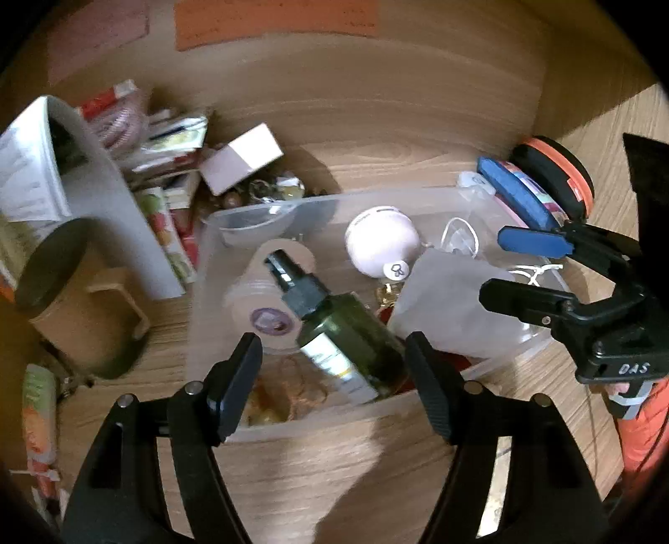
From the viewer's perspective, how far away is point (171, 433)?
4.9 centimetres

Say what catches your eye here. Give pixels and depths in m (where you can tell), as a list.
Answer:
- brown cup (70, 292)
- clear plastic bin (376, 196)
- dark green spray bottle (347, 334): 0.117 m
- white box (242, 157): 0.196 m
- grey drawstring pouch (452, 301): 0.156 m
- black-orange pouch (555, 168)

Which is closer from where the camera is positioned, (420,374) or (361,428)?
(420,374)

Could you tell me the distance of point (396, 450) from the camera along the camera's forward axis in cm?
14.1

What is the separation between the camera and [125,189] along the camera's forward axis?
0.125 metres

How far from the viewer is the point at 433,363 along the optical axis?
0.090 metres

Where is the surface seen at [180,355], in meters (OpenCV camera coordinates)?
(-0.130, 0.072, 0.180)

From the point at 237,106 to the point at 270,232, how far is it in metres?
0.147

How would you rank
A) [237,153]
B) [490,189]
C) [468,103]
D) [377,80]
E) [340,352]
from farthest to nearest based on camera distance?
[490,189], [468,103], [377,80], [237,153], [340,352]

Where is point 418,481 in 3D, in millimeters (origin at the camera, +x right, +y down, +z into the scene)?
(58, 144, 124)

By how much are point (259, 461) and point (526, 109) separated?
56.6 centimetres

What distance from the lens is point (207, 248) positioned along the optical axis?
15.9cm

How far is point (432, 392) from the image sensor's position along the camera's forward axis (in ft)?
0.263

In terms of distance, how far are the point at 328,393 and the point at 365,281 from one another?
0.109 metres

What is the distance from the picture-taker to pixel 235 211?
18.7 cm

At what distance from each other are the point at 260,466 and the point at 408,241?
0.652 feet

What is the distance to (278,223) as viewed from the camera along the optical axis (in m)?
0.208

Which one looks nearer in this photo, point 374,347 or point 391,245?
point 374,347
